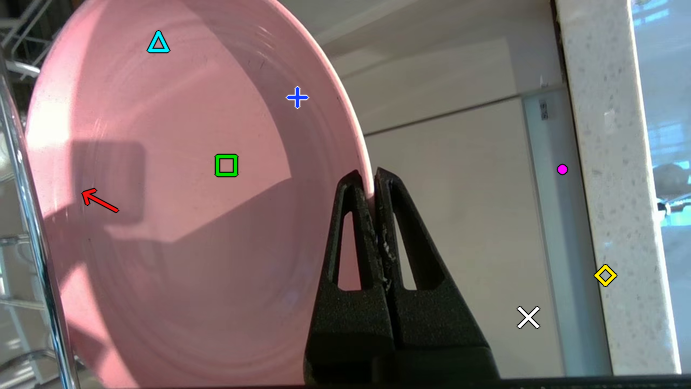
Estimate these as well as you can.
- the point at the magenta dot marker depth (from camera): 28.5 centimetres
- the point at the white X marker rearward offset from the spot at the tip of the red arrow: 11.6 centimetres
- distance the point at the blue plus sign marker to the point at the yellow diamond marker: 26.3 centimetres
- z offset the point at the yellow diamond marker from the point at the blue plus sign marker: 10.1 centimetres
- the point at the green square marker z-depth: 19.6 centimetres
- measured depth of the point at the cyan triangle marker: 18.7 centimetres
